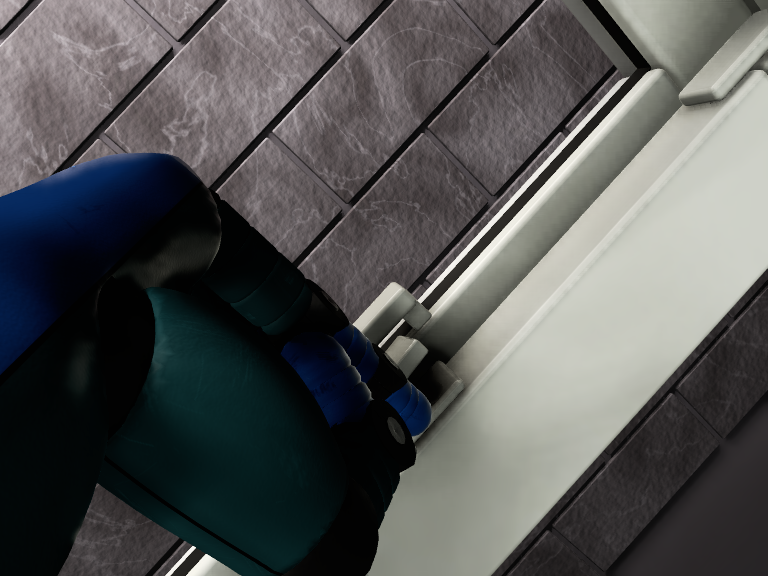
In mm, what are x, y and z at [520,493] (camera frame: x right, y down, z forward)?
(44, 66, 199)

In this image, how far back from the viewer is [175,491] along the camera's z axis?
0.083 metres

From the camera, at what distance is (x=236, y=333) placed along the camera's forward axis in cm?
9.0

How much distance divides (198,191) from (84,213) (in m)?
0.035

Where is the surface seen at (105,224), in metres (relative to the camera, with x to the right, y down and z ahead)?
(-0.041, -0.009, 0.091)

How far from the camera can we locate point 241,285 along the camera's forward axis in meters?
0.139

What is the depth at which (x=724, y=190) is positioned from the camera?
0.197 meters

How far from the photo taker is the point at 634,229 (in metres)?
0.193

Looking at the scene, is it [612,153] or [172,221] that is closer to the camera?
[172,221]

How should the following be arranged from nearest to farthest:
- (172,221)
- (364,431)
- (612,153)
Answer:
(172,221)
(364,431)
(612,153)

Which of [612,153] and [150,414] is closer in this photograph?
[150,414]

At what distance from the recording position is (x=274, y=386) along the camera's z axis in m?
0.090

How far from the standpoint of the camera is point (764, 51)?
0.197 m

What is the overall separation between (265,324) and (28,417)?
85 millimetres

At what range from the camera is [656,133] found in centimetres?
22.7

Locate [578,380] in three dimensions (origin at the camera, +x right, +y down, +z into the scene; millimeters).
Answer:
(62, 29, 197)

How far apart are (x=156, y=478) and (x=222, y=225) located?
66 mm

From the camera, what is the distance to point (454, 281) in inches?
8.98

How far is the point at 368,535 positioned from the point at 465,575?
11.5 centimetres

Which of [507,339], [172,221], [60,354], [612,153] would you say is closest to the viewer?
[60,354]

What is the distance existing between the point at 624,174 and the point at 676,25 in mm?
60

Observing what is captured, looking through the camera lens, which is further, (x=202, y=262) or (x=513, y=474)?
(x=513, y=474)

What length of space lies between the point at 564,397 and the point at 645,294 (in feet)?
0.136
